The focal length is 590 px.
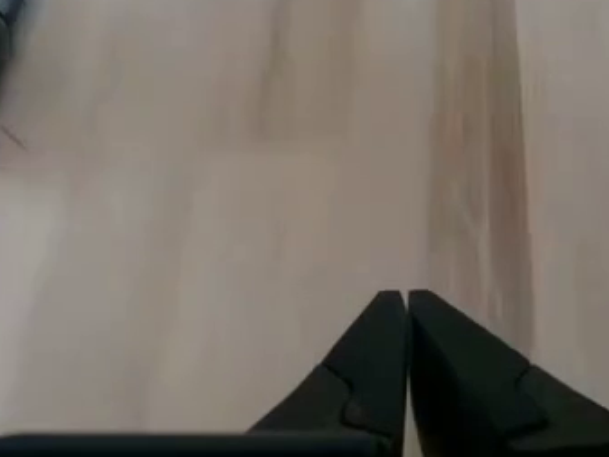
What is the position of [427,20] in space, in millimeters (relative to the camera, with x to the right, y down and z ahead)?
(36, -61, 168)

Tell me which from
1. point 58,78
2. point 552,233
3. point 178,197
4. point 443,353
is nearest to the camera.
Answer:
point 443,353

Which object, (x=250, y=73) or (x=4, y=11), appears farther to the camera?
(x=4, y=11)

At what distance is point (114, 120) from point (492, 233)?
0.417 feet

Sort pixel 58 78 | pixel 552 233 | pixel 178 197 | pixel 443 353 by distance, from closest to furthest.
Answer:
pixel 443 353 → pixel 552 233 → pixel 178 197 → pixel 58 78

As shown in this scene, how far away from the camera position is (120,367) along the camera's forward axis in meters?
0.16

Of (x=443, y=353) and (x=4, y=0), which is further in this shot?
(x=4, y=0)

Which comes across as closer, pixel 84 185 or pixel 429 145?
pixel 429 145

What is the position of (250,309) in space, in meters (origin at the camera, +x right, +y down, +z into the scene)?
(-0.014, 0.021, 0.152)

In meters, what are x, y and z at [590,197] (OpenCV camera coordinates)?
(0.067, -0.007, 0.133)

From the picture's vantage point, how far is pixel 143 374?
156 millimetres

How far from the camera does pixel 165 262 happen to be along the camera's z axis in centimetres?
16.7

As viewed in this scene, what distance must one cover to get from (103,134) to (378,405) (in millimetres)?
158

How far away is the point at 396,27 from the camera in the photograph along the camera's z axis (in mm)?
171

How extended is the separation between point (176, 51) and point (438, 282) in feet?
0.39

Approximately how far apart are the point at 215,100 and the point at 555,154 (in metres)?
0.10

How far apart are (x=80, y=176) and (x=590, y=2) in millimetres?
160

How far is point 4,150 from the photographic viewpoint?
20.7 cm

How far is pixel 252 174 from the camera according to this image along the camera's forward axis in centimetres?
16.8

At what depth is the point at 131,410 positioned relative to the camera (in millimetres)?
153

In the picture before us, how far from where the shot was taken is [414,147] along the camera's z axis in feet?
0.51

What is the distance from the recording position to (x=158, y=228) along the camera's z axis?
6.78 inches

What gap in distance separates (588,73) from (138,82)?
14.0 cm
